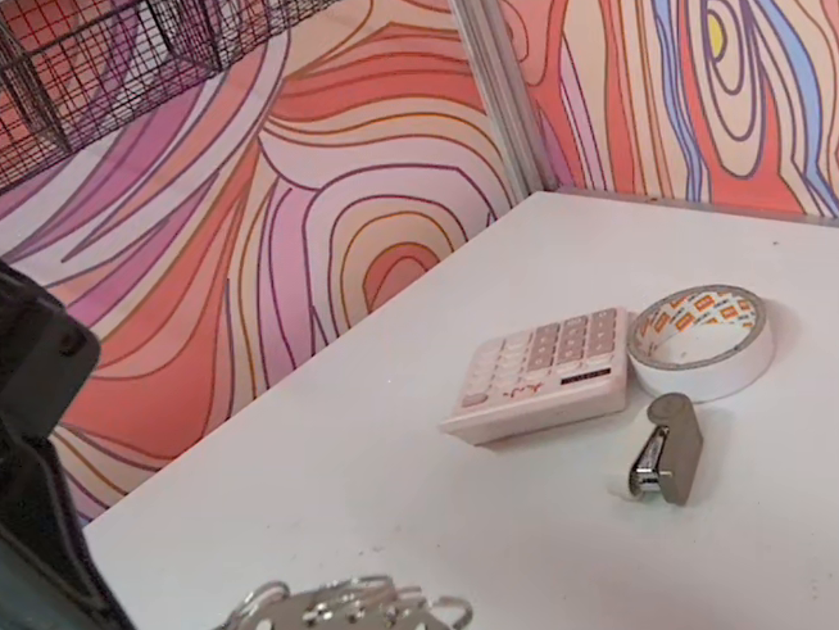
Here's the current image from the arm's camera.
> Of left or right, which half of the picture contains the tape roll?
Right
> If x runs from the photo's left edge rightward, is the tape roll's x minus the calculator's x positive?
Yes
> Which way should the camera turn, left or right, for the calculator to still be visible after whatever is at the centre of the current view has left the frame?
Right
